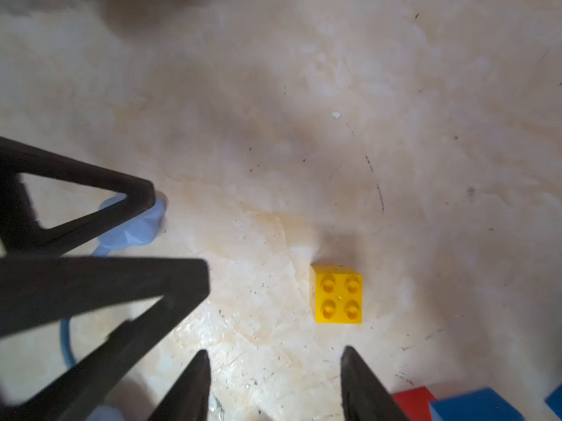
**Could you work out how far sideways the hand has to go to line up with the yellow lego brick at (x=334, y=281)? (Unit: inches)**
1.7 inches to the right, roughly.

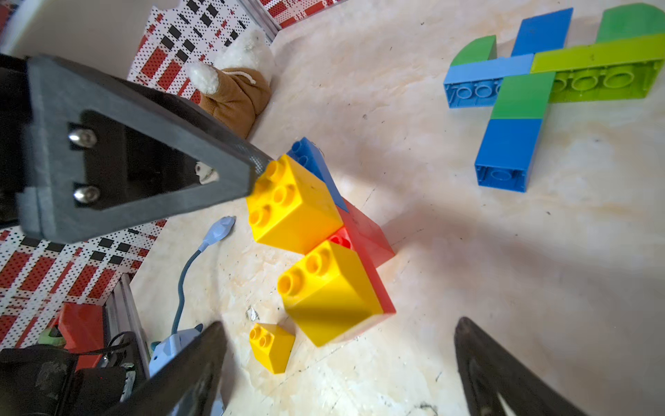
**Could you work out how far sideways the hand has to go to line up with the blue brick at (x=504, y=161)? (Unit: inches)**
4.5 inches to the right, roughly.

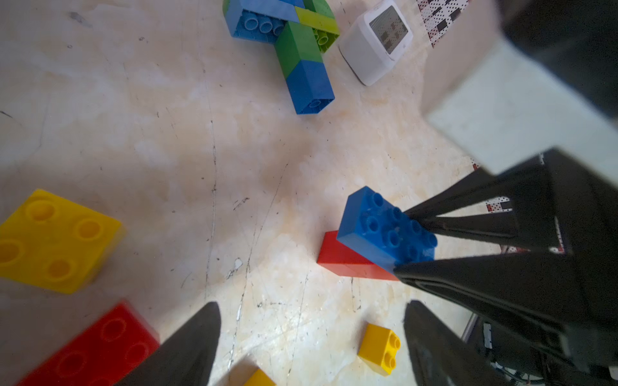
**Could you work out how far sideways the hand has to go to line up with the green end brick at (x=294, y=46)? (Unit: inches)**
0.7 inches to the left, roughly.

